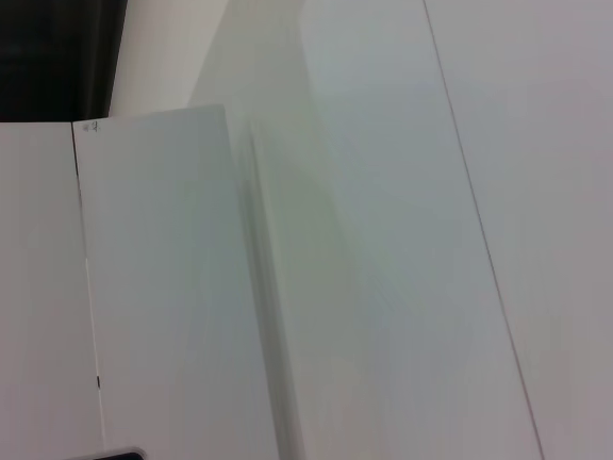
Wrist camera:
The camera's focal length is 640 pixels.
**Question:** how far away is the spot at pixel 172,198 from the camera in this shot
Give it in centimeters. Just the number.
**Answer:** 148.2

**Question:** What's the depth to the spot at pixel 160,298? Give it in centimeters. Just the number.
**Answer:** 142.1

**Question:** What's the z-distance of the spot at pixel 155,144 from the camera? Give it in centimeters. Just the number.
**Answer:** 151.8

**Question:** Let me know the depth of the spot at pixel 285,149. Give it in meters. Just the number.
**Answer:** 1.322

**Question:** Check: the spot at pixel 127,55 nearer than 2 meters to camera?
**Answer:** nope

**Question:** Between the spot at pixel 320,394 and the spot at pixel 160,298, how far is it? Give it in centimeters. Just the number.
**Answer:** 42.5

